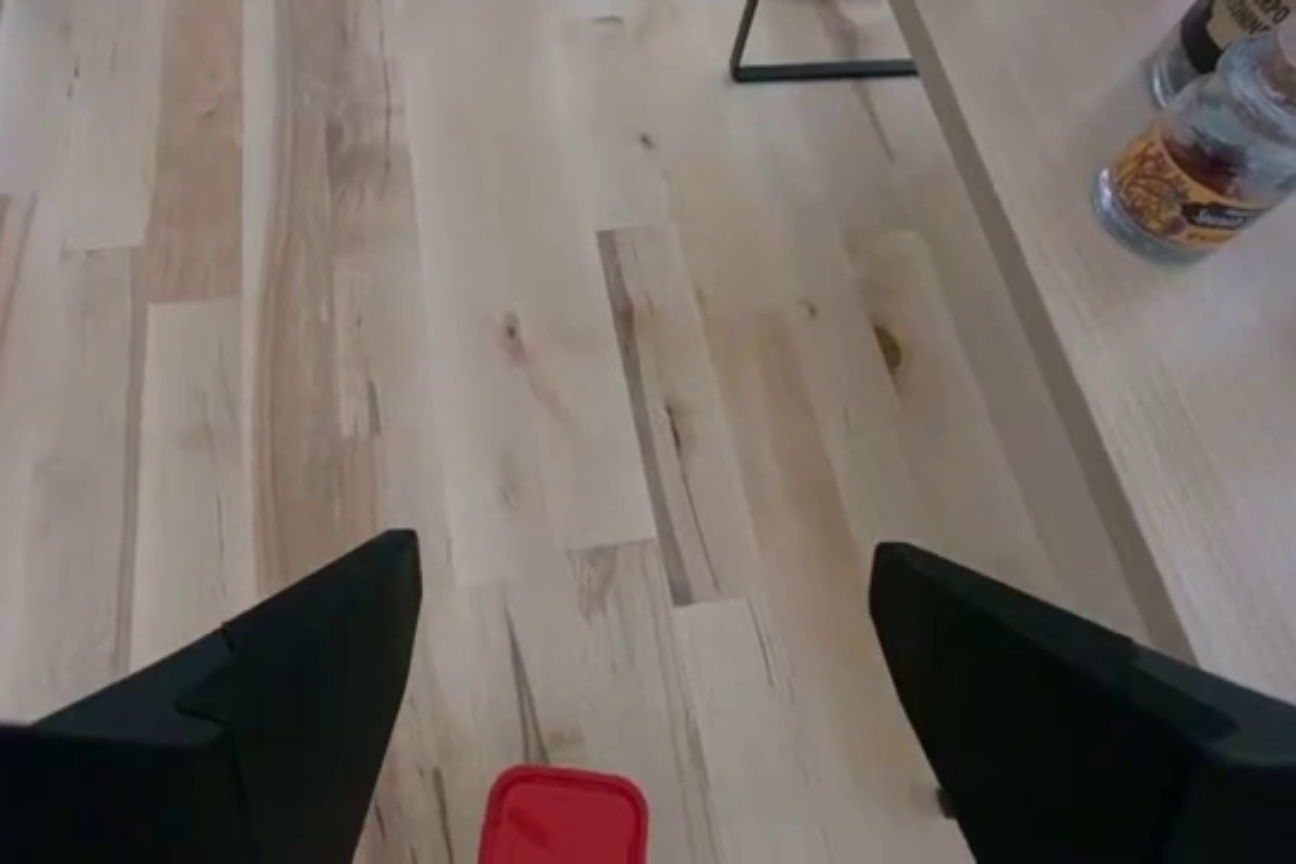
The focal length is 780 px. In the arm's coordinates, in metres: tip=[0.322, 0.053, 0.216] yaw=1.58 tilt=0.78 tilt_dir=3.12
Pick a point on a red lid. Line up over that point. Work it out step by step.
Red lid: pixel (562, 814)
Spot straight below the gripper: (584, 713)
Gap right in the picture ~ -0.009 m
Gap up in the picture ~ -0.035 m
Picture right, in the arm's axes = (cos(yaw), sin(yaw)) = (cos(1.58), sin(1.58)) = (-0.009, 1.000)
Picture up, in the arm's axes = (-sin(yaw), cos(yaw)) = (-1.000, -0.009)
Move = gap right * picture right + gap up * picture up = -0.009 * (-0.009, 1.000) + (-0.035) * (-1.000, -0.009) = (0.035, -0.009) m
Goal = tip + move = (0.322, 0.053) + (0.035, -0.009) = (0.357, 0.044) m
Distance to move = sqrt(0.035**2 + (-0.009)**2) = 0.036 m
Lined up before the move (within 0.02 m)? 0.036 >= 0.02, so no
